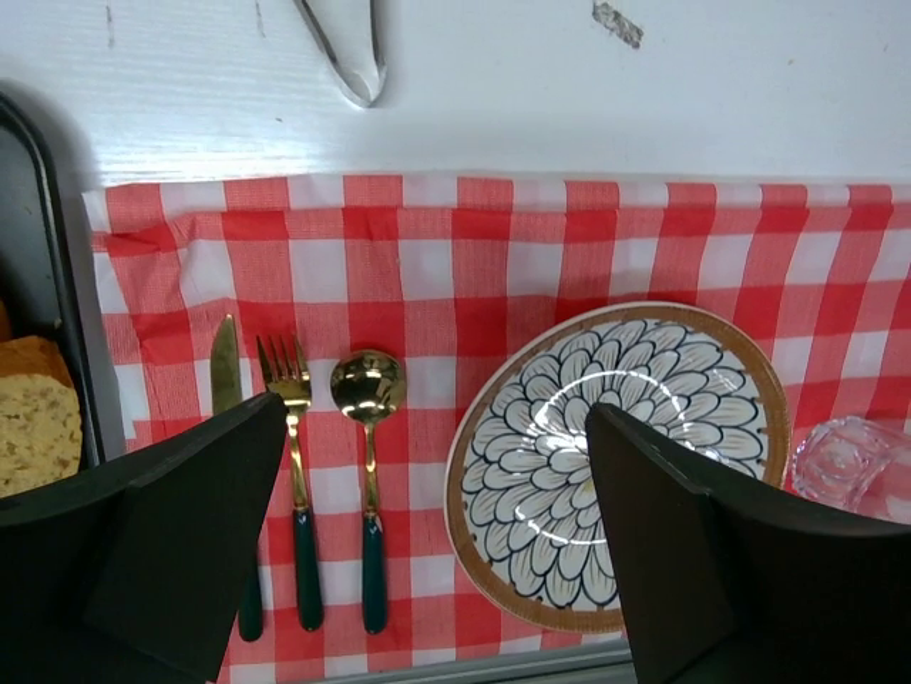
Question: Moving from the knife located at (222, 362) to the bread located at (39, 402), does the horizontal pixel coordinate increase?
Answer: no

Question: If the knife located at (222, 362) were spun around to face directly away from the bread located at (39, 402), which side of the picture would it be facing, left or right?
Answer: right

